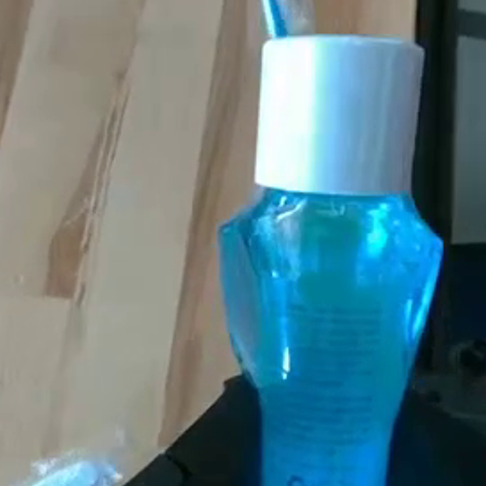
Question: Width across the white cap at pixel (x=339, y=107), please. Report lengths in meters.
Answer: 0.022 m

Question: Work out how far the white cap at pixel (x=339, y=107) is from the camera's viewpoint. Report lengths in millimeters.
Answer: 77 mm

